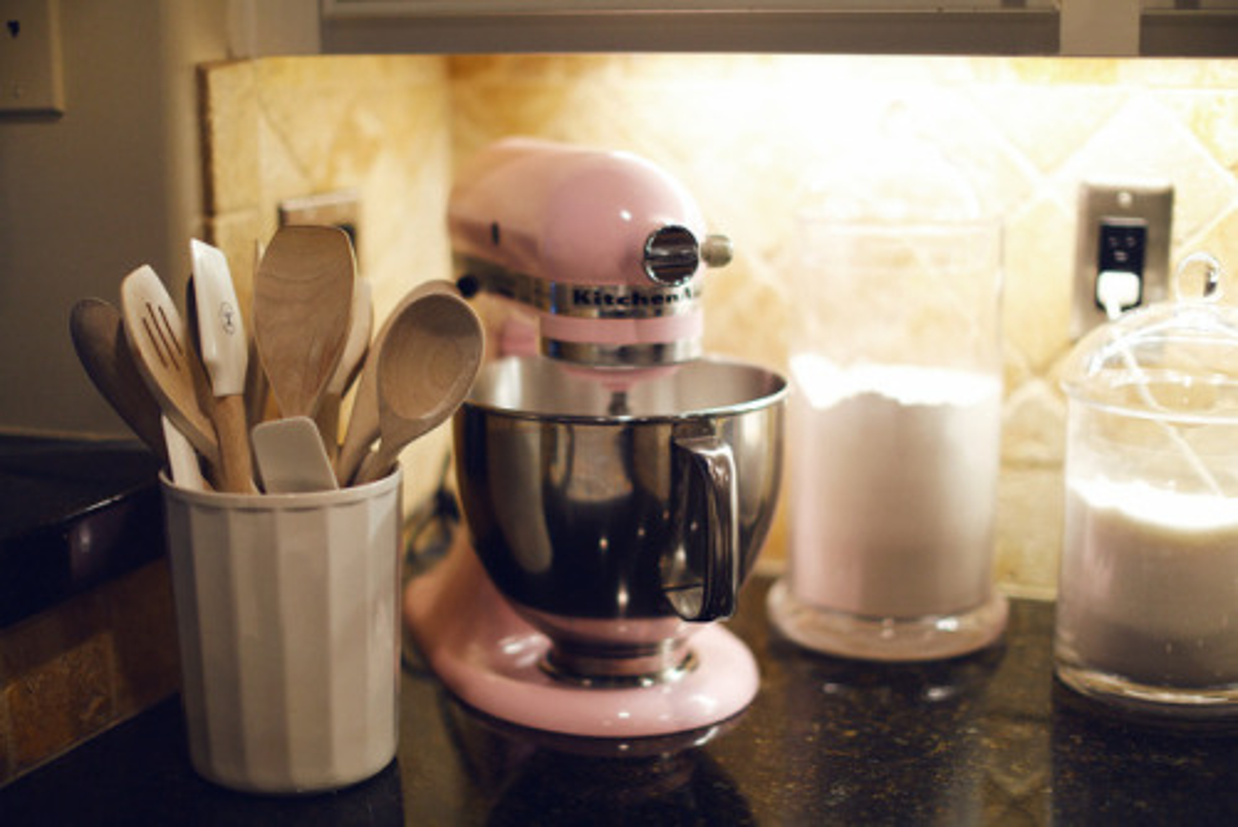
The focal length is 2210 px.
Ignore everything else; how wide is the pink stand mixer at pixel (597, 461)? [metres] 0.201 m, roughly.
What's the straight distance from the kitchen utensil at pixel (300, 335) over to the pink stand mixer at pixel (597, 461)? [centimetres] 19.5 cm
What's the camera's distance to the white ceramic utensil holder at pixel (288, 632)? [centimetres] Close to 127.9 cm.
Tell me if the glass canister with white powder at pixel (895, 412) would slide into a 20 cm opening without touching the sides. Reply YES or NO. YES
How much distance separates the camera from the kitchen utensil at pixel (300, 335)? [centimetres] Close to 130.8 cm.
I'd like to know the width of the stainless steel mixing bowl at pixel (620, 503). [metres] It's about 0.215 m across.
